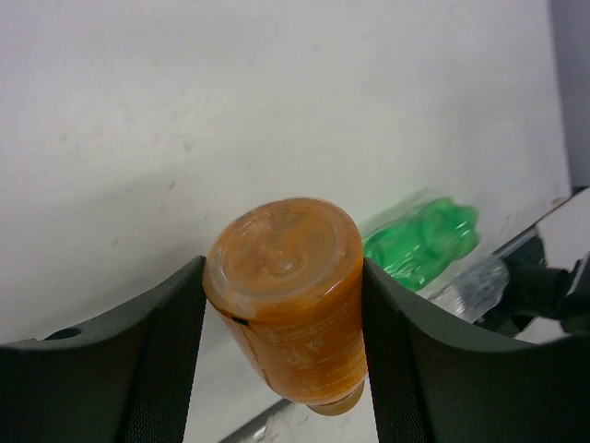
* **length estimate for the orange bottle:** 8cm
* **the orange bottle distance from viewpoint:** 12cm
* **grip width for the orange bottle:** 5cm
